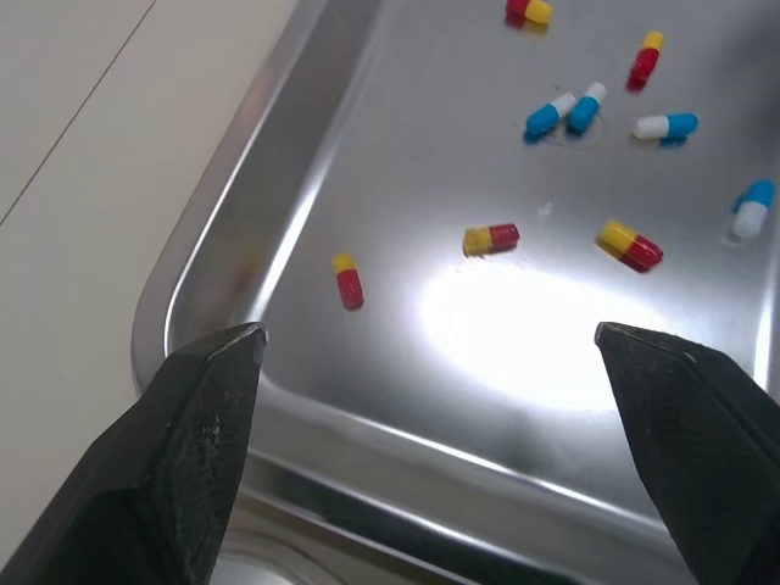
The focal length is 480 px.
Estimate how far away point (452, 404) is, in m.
0.148
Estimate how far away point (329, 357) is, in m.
0.157
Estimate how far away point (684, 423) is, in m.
0.073
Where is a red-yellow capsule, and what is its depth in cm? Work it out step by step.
Pixel: (347, 280)
Opposite edges: (341, 255), (356, 310)
Size in pixels = √((356 - 341)² + (310 - 255)²) = 57 px
True size ≈ 2.0 cm
Depth = focal length × true size / size in pixels = 480 × 2.0 / 57 = 16.8 cm
